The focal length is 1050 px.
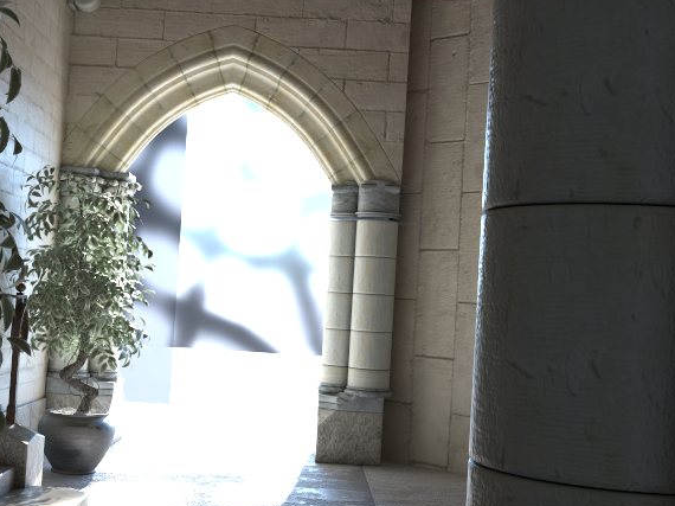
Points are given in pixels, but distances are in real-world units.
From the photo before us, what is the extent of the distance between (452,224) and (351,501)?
205 centimetres

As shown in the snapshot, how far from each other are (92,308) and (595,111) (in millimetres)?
4619

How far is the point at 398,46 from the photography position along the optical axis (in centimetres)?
661

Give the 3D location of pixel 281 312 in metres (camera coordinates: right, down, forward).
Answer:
(-0.45, 0.47, 8.37)

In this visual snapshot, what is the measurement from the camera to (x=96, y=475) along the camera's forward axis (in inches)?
215

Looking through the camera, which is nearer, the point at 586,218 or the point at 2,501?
the point at 586,218

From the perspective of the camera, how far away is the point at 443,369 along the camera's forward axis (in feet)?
21.3

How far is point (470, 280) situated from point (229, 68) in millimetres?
2037

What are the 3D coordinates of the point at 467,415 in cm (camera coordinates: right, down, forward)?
(78, 98, 635)

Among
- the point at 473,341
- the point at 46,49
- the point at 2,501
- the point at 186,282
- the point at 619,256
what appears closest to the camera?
the point at 619,256

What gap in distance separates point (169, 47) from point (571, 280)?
5.96 m

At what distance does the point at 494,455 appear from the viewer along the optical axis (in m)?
0.92

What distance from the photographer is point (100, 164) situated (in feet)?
21.8

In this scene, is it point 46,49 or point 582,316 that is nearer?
point 582,316

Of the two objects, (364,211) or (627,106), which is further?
(364,211)

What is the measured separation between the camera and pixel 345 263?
21.9 feet

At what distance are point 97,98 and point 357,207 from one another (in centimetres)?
177

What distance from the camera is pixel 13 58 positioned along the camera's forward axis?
5317mm

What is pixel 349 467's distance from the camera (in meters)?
6.33

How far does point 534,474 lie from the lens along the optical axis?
2.89 feet

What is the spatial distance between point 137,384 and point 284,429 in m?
4.88

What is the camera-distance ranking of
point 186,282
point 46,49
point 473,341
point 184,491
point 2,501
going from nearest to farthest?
point 2,501, point 184,491, point 46,49, point 473,341, point 186,282

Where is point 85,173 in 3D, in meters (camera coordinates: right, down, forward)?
(-1.57, -0.49, 6.48)
